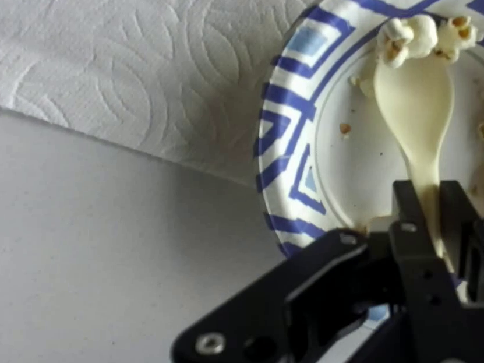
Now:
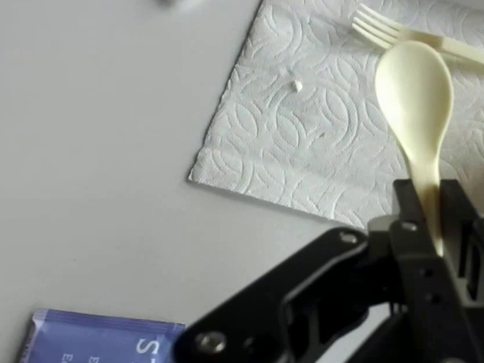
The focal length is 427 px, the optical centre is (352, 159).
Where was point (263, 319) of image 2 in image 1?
on the gripper
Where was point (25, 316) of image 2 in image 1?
out of view
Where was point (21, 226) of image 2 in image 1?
out of view
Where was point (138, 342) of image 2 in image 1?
out of view
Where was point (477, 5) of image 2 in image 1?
out of view
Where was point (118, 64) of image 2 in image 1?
out of view
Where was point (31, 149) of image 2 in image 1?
out of view
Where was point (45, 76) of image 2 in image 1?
out of view
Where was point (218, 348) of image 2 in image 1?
on the gripper
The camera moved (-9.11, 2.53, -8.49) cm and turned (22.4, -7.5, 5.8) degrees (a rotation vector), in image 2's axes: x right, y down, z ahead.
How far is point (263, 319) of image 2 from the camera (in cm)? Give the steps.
In image 1: it moves with the camera, so can't triangulate
Depth ≈ 9.0 cm
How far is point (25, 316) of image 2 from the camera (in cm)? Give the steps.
In image 1: out of view, so can't triangulate
Depth ≈ 22.3 cm
